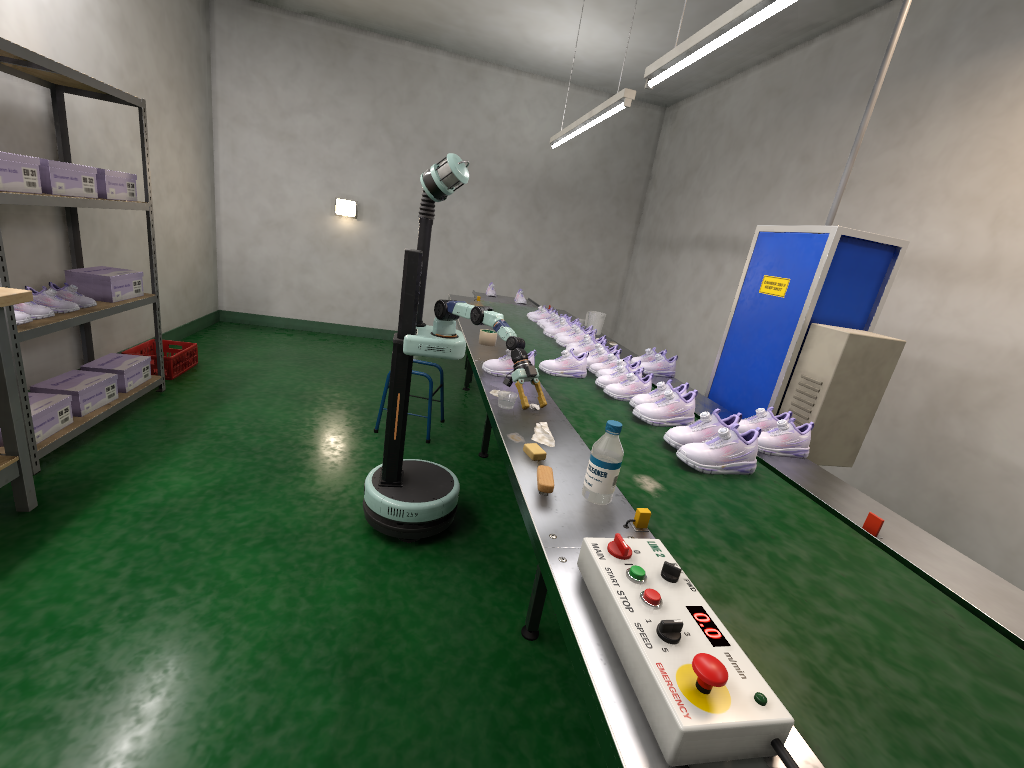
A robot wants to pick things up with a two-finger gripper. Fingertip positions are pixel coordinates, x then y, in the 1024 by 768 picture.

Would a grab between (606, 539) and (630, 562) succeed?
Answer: Yes

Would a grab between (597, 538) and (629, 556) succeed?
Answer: No

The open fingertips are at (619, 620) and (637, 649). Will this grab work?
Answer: No

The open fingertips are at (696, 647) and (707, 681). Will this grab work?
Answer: No

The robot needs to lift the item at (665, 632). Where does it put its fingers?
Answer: [[654, 620], [673, 648]]

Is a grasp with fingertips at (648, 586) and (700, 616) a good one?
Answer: No

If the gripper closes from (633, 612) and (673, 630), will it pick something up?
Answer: No

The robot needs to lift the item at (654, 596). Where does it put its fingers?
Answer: [[632, 592], [669, 609]]

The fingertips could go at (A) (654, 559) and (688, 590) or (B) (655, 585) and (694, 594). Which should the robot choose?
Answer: A

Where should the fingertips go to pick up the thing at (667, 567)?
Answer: [[651, 571], [687, 578]]

